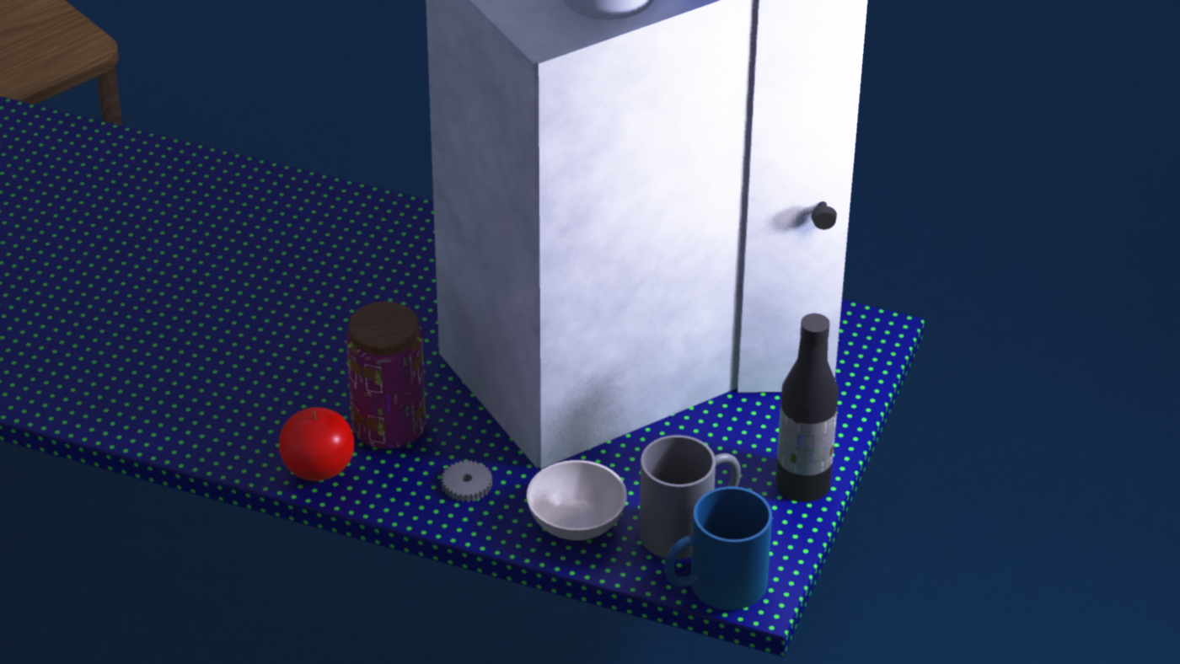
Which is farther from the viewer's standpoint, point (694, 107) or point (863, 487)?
point (863, 487)

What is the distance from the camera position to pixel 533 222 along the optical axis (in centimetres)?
290.2

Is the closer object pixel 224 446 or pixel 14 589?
pixel 224 446

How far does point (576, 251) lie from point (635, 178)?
97mm

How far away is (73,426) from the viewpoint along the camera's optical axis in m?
3.171

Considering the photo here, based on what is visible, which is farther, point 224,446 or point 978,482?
point 978,482

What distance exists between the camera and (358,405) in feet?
10.219

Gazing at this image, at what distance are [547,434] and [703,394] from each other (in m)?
0.206

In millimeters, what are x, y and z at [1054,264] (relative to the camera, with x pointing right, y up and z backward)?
(725, 106, -4451)

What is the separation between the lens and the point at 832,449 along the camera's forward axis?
3.061 metres

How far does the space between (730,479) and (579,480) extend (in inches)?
6.54

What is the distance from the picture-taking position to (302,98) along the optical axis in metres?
4.765

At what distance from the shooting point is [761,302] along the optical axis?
313.1 cm

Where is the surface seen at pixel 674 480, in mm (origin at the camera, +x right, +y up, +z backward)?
(90, -159, -3050)

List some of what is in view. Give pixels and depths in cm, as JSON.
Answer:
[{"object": "mug", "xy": [726, 548], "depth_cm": 290.9}, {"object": "bottle", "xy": [807, 417], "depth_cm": 300.7}]

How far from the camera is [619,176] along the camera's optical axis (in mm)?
2922

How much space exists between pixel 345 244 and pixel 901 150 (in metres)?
1.500

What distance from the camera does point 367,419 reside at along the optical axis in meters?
3.118
